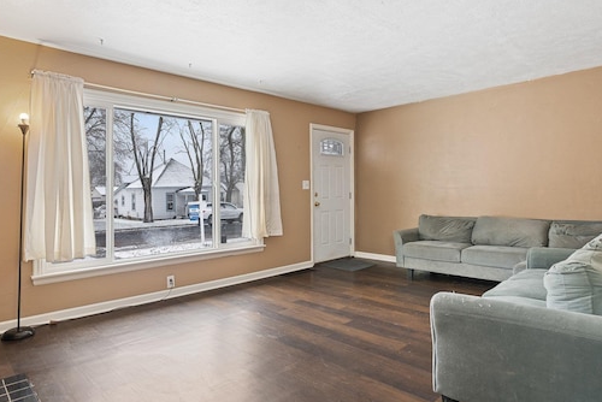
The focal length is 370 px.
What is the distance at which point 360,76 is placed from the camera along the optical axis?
4.37 meters

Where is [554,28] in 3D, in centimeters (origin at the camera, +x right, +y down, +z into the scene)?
(214, -147, 324)

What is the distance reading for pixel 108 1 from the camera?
2482 millimetres

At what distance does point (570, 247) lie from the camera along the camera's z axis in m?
4.16

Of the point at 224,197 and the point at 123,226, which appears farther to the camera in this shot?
the point at 224,197

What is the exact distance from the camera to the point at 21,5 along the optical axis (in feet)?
8.08

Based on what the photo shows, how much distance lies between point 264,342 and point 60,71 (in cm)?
301

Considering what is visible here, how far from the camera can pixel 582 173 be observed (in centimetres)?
450

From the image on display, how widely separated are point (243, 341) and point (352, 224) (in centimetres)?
392

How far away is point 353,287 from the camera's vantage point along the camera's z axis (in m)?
4.50

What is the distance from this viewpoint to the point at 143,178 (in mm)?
3903

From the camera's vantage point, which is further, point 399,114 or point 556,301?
point 399,114

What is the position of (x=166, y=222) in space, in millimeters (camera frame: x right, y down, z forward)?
(-1559, 242, 4125)

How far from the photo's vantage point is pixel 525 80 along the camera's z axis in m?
4.75

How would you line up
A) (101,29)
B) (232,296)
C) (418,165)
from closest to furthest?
1. (101,29)
2. (232,296)
3. (418,165)

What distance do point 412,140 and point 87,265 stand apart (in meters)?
4.77

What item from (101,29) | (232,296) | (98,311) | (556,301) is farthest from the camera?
(232,296)

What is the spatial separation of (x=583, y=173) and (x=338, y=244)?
334cm

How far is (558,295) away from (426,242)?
3.31m

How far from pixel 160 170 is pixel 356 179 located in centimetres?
358

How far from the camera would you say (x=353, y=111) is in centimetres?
631

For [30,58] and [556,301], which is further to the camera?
[30,58]

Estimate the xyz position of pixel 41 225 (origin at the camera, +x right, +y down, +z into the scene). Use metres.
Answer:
(-2.22, 0.21, 2.97)
